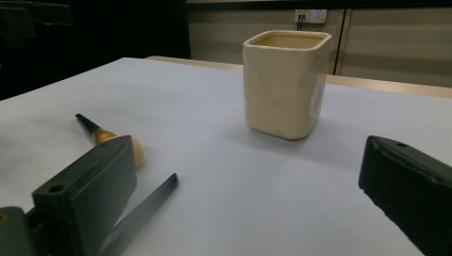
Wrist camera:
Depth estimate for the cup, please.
23.4 cm.
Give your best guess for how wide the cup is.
9.2 cm.
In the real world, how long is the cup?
13.4 cm.
